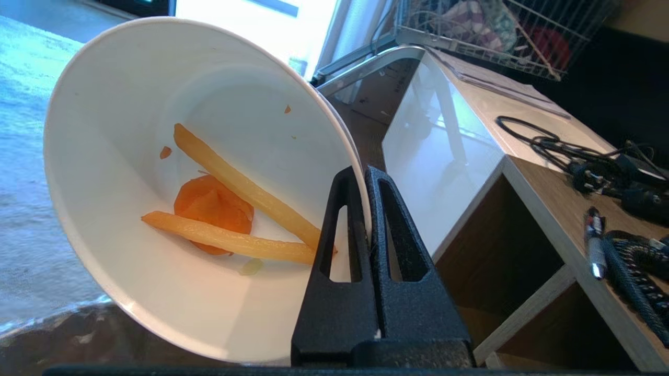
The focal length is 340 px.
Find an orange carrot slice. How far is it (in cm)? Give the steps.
Position in the image: (211, 203)
Opposite edges: (180, 191), (253, 212)
Apparent span = sqrt((253 - 180)**2 + (212 - 191)**2) = 76 px
Real span ~ 3.7 cm
Depth = focal length * real span / apparent span = 340 * 3.7 / 76 = 16.6 cm
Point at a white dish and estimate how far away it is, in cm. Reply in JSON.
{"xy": [157, 157], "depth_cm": 15.8}
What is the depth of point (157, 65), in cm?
12.4
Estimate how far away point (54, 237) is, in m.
0.600
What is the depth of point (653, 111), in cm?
73.9
